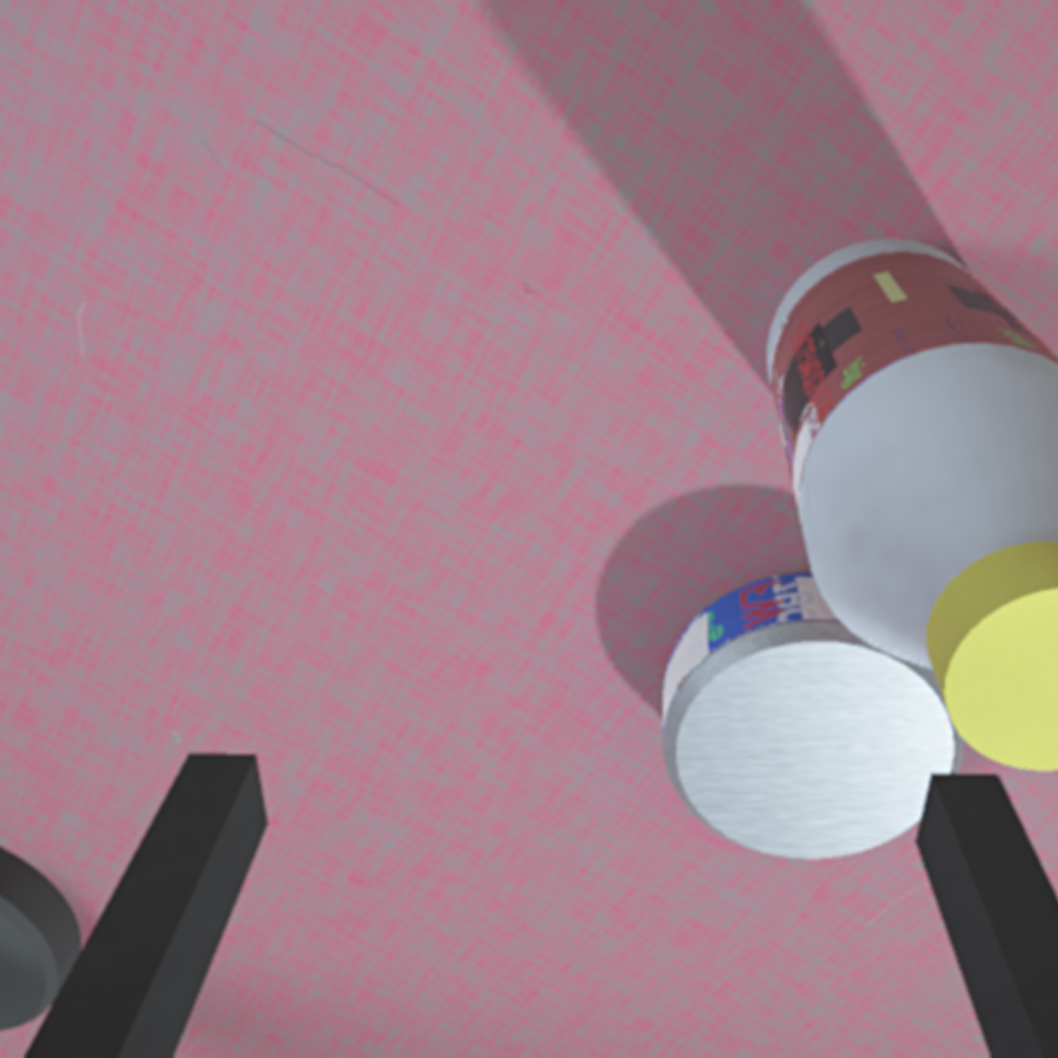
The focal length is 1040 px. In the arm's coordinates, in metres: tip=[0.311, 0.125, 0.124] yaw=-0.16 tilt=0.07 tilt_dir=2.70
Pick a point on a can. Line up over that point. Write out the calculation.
Can: pixel (799, 726)
Spot straight below the gripper: (649, 311)
Error right in the picture ~ 0.048 m
Error up in the picture ~ -0.106 m
Picture right, in the arm's axes = (cos(yaw), sin(yaw)) = (cos(-0.16), sin(-0.16)) = (0.987, -0.159)
Picture up, in the arm's axes = (-sin(yaw), cos(yaw)) = (0.159, 0.987)
Move = error right * picture right + error up * picture up = 0.048 * (0.987, -0.159) + (-0.106) * (0.159, 0.987) = (0.031, -0.112) m
Goal = tip + move = (0.311, 0.125) + (0.031, -0.112) = (0.342, 0.013) m
Length of the move = sqrt(0.031**2 + (-0.112)**2) = 0.116 m
Lined up before the move (within 0.02 m)? 0.116 >= 0.02, so no
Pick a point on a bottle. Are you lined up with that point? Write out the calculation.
Bottle: pixel (970, 503)
Spot straight below the gripper: (649, 311)
Error right in the picture ~ 0.052 m
Error up in the picture ~ 0.007 m, after correcting for the viewing angle (in raw pixels, the point is below the landing spot)
Picture right, in the arm's axes = (cos(yaw), sin(yaw)) = (cos(-0.16), sin(-0.16)) = (0.987, -0.159)
Picture up, in the arm's axes = (-sin(yaw), cos(yaw)) = (0.159, 0.987)
Move = error right * picture right + error up * picture up = 0.052 * (0.987, -0.159) + 0.007 * (0.159, 0.987) = (0.052, -0.001) m
Goal = tip + move = (0.311, 0.125) + (0.052, -0.001) = (0.363, 0.124) m
Length of the move = sqrt(0.052**2 + (-0.001)**2) = 0.052 m
Lined up (within 0.02 m)? 0.052 >= 0.02, so no
